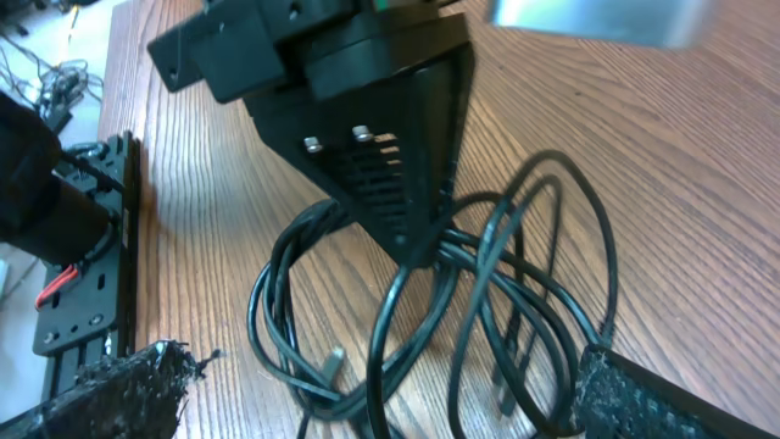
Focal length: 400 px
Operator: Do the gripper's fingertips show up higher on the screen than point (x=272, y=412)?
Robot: Yes
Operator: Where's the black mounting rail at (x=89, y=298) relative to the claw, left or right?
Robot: Left
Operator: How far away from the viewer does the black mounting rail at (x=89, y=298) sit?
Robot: 32.6 centimetres
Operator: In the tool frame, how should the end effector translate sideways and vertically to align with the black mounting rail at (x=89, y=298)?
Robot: Left 24.9 centimetres, down 12.5 centimetres
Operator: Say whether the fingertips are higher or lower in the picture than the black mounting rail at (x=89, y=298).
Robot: Lower
